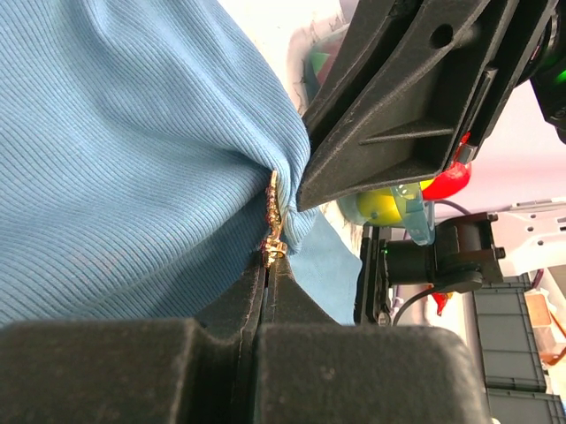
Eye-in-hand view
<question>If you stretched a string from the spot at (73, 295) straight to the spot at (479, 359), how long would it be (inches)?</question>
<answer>96.8 in</answer>
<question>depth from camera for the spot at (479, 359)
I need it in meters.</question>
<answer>2.052 m</answer>
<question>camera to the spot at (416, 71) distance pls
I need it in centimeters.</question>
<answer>12.4 cm</answer>
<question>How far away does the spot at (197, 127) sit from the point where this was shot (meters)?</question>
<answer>0.115 m</answer>
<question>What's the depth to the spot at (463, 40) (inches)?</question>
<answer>5.2 in</answer>
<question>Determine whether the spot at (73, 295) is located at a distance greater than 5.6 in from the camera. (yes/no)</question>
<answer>no</answer>
